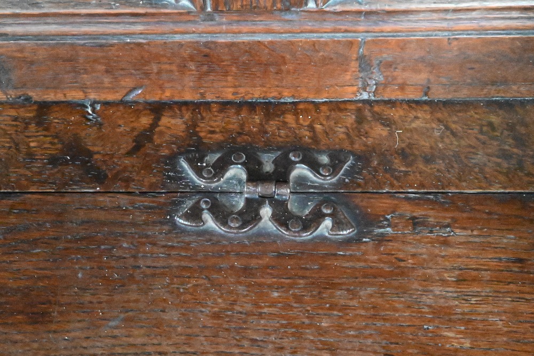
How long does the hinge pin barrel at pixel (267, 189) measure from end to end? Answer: about 2.4 centimeters
